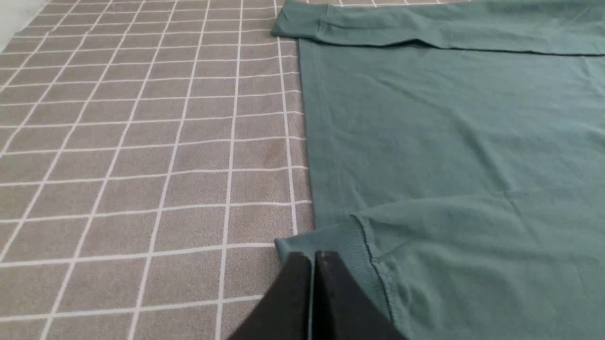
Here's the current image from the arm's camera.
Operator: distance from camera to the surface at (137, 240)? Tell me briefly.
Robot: Depth: 28.1 cm.
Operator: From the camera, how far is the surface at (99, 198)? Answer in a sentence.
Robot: It's about 31.2 cm away.
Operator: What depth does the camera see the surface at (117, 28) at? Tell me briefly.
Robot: Looks like 54.9 cm.
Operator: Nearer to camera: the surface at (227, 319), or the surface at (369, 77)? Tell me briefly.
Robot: The surface at (227, 319), by the look of it.
